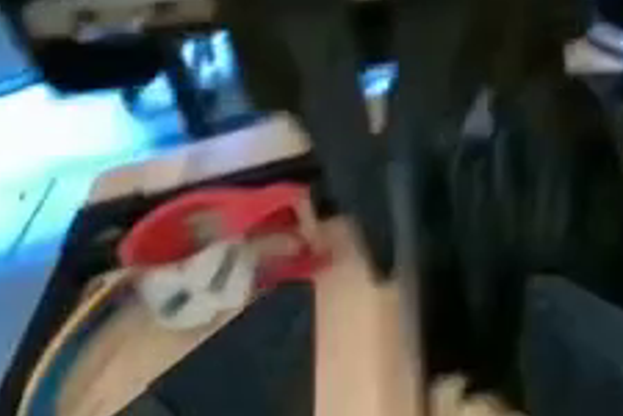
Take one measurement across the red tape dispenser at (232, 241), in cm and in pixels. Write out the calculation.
Real span ≈ 12.5 cm
Edge pixels: (137, 284), (312, 206)
Span in the image = √((312 − 137)² + (284 − 206)²) = 192 px
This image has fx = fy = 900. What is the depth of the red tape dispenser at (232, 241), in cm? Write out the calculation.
Depth = focal length × real span ÷ span in the image = 900 × 12.5 ÷ 192 = 58.6 cm
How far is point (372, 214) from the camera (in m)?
0.17
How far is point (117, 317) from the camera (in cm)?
63.8
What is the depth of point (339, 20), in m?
0.19
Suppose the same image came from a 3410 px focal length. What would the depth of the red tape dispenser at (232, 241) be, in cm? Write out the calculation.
Depth = focal length × real span ÷ span in the image = 3410 × 12.5 ÷ 192 = 222.0 cm
